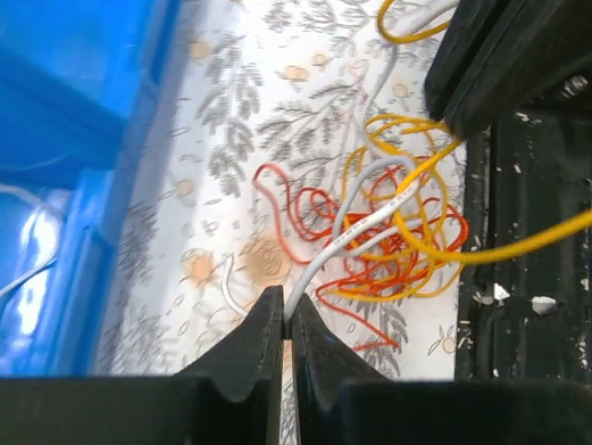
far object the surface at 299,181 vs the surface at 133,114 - The surface at 299,181.
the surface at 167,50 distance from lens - 25.1 centimetres.
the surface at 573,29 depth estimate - 8.1 centimetres.
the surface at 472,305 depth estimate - 26.6 centimetres.
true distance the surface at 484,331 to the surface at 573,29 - 21.8 centimetres.
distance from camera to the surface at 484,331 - 26.4 centimetres.
